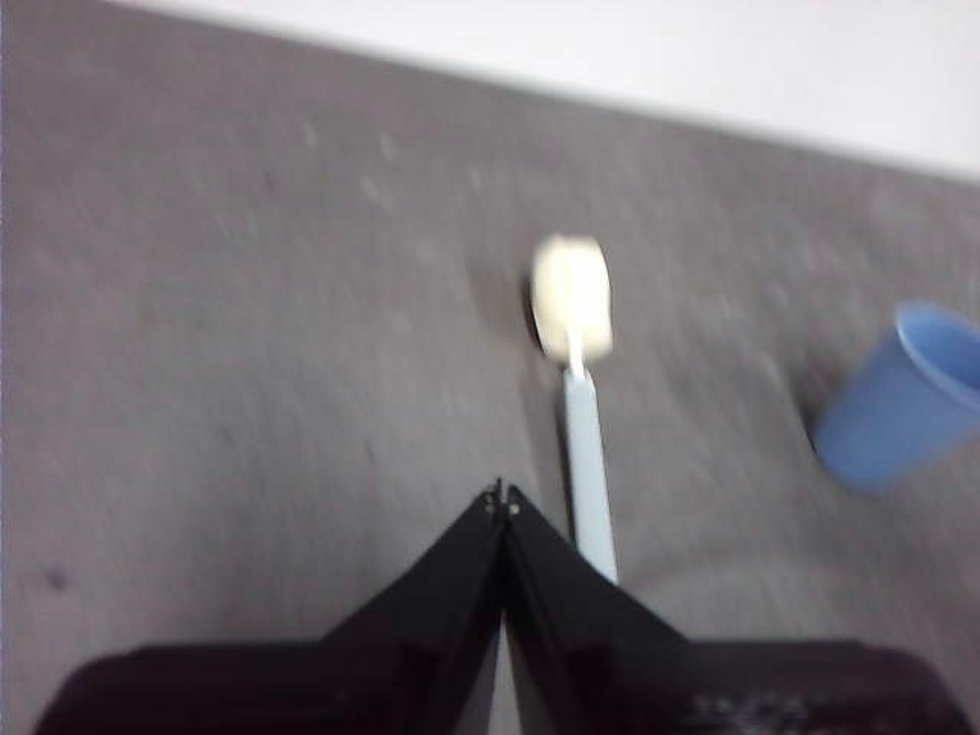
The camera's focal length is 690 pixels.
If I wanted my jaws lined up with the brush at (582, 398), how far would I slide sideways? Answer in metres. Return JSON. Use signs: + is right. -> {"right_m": 0.049}
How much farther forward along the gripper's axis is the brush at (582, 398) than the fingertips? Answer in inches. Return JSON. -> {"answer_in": 10.7}
